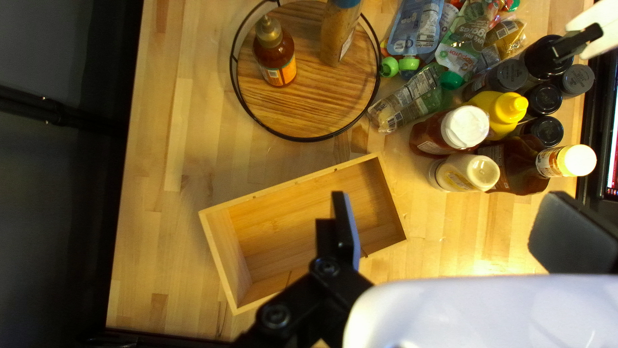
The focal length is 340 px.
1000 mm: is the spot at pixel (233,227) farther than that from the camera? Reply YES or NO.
NO

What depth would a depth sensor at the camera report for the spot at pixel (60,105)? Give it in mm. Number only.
630

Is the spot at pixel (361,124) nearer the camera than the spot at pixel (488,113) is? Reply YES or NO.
NO

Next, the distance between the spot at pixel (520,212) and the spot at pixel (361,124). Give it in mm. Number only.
304

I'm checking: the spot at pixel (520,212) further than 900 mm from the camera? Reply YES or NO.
NO

